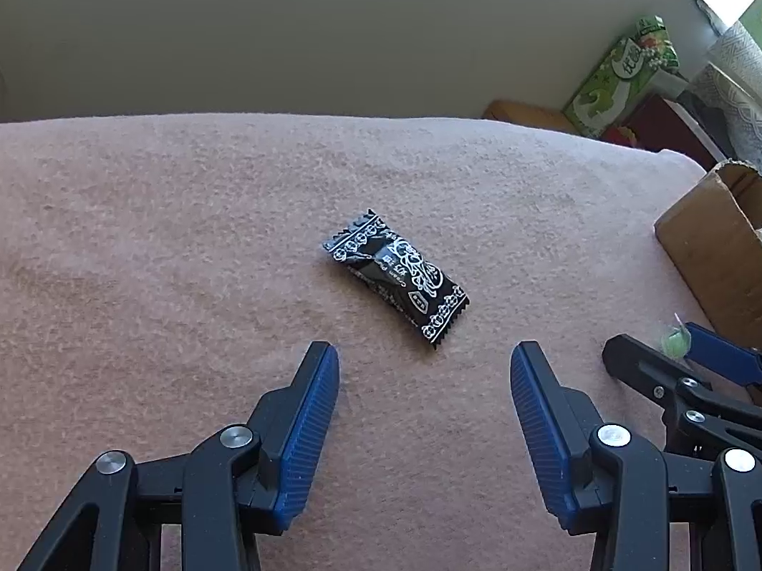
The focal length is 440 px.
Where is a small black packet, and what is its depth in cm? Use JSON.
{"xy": [371, 249], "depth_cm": 15.0}
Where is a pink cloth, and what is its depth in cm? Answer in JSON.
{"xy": [73, 291], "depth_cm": 9.9}
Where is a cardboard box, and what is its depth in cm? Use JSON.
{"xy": [705, 232], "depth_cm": 22.8}
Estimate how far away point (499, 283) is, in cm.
17.8
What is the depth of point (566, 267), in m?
0.201
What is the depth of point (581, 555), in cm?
11.7
